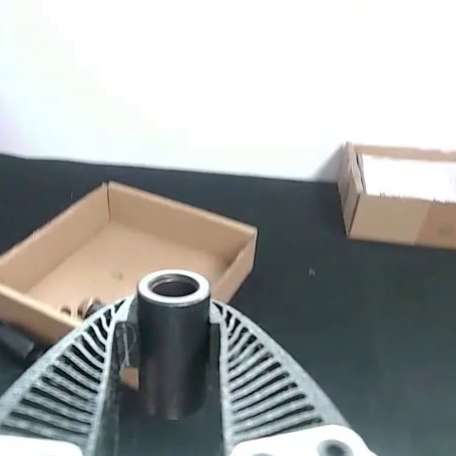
**Question:** Width across the sleeve @ <172, 351>, please. (in centimetres)
**Answer:** 1.9 cm.

**Question:** Measure longest side of the sleeve @ <172, 351>. (in centimetres)
**Answer:** 4.1 cm.

